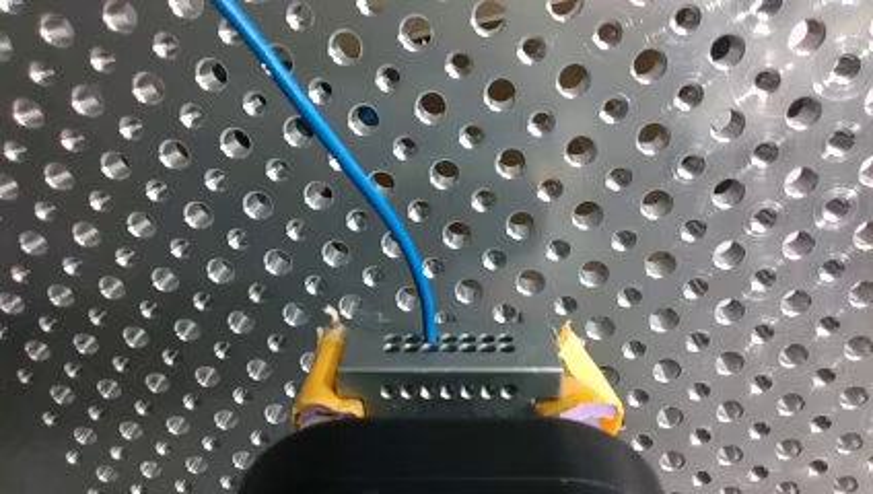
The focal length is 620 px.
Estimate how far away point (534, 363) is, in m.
0.12
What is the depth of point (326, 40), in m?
0.17
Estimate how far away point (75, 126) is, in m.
0.19
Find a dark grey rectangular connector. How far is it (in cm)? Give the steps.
Location: (476, 375)
Endpoints: (338, 373), (560, 370)
Apparent size = sqrt((560 - 338)**2 + (373 - 370)**2) = 222 px
Physical size ~ 4.3 cm
Distance from the camera = focal length * physical size / apparent size = 620 * 4.3 / 222 = 12.0 cm
